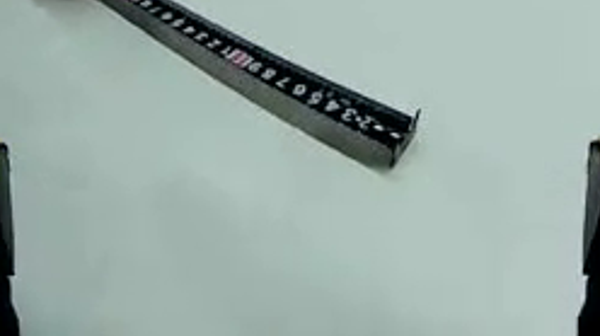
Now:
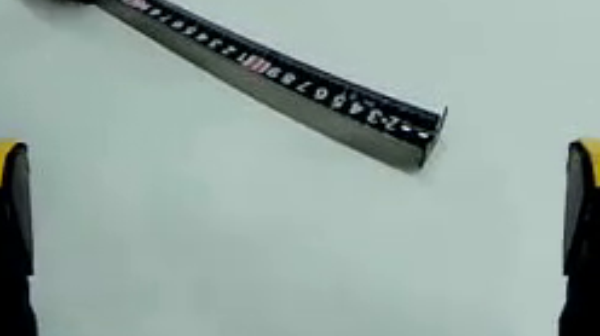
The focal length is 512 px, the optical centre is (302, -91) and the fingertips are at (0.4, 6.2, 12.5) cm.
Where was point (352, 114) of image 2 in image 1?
[327, 112]
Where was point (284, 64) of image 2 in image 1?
[265, 59]
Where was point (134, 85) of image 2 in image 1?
[125, 76]
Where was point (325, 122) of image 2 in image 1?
[303, 118]
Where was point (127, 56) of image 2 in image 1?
[119, 47]
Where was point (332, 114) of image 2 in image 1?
[309, 111]
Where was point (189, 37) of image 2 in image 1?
[177, 29]
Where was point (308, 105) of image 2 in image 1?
[287, 101]
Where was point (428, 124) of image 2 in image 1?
[401, 125]
